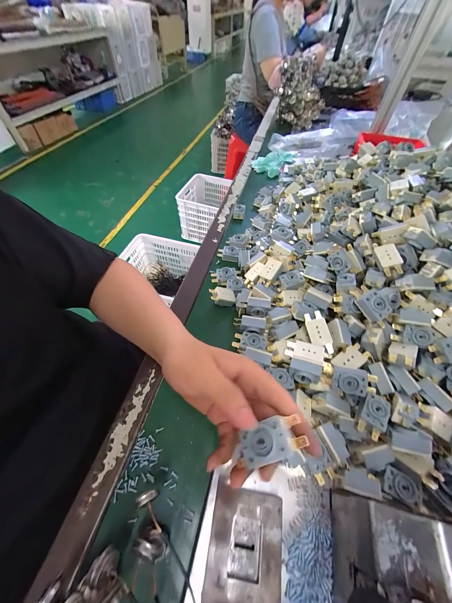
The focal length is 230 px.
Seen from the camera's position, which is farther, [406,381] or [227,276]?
[227,276]

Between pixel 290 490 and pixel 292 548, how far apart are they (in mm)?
43

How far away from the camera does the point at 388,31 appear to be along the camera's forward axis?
1.344 metres

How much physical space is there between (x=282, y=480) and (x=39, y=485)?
25.1 cm

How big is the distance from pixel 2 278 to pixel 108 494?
25.2 centimetres

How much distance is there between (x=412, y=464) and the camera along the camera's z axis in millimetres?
243

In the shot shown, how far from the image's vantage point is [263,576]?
0.193m

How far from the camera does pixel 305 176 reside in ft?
2.084

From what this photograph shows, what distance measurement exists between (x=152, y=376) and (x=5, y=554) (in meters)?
0.193

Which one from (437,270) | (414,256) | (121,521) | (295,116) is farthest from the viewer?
(295,116)

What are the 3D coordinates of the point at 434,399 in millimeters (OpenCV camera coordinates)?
(244, 115, 266)

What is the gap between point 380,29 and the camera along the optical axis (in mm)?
1341

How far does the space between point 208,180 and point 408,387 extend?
179.8 cm

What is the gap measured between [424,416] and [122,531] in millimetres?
350

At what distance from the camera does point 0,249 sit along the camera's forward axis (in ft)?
0.673

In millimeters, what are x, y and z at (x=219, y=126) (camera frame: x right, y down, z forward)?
(-62, -1709, 2213)

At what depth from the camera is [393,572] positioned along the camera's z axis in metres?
0.161

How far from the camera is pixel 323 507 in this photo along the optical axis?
23.8cm

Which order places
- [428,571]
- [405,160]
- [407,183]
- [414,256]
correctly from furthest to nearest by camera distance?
1. [405,160]
2. [407,183]
3. [414,256]
4. [428,571]

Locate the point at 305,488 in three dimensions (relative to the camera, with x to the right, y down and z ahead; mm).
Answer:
(86, 201, 245)

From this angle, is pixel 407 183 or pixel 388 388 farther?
pixel 407 183

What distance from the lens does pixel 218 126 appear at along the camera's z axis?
2.221 meters

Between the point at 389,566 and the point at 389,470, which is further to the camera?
the point at 389,470
